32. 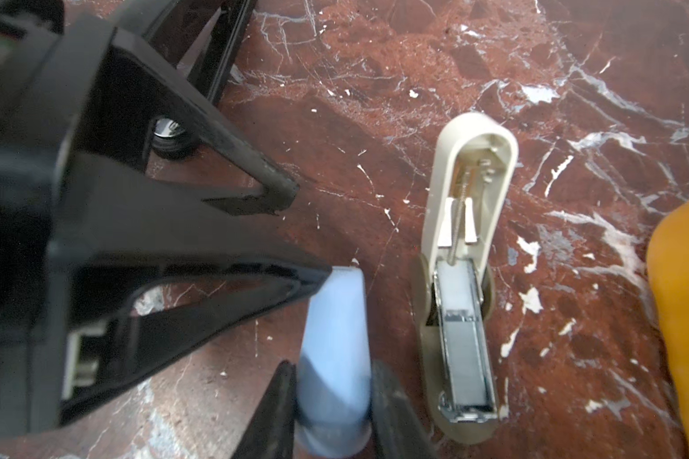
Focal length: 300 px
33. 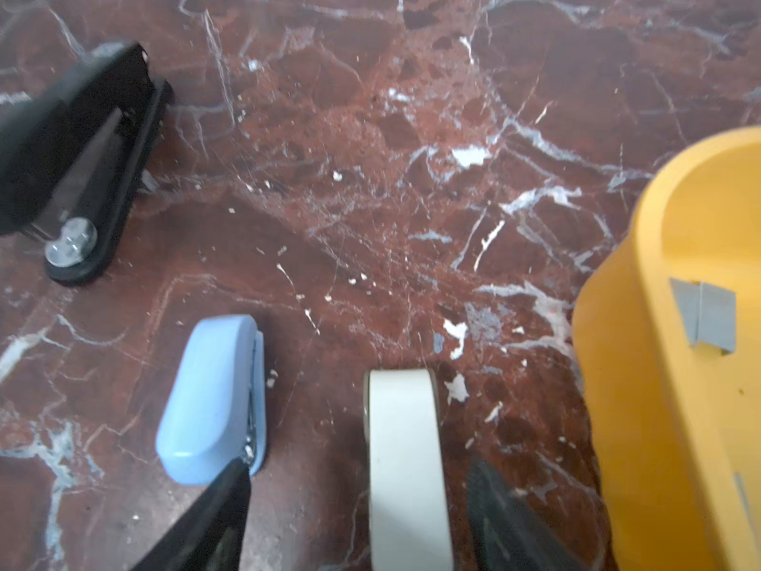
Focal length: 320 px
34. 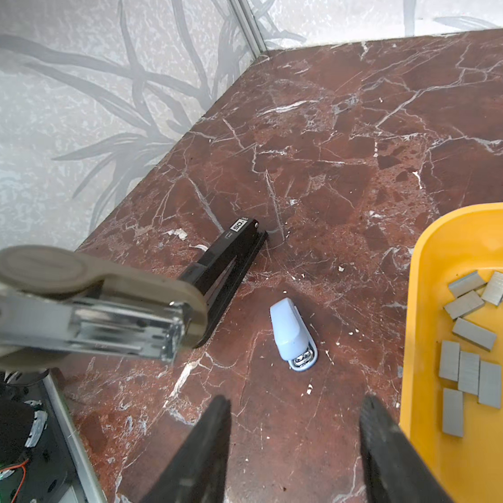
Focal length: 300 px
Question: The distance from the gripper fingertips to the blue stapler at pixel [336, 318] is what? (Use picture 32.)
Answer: Approximately 1.7 cm.

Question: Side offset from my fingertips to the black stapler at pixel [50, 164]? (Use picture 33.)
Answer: 14.3 cm to the left.

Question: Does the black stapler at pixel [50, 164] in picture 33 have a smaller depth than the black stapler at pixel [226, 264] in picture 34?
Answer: Yes.

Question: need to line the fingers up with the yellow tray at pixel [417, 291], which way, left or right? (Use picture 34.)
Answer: Right.

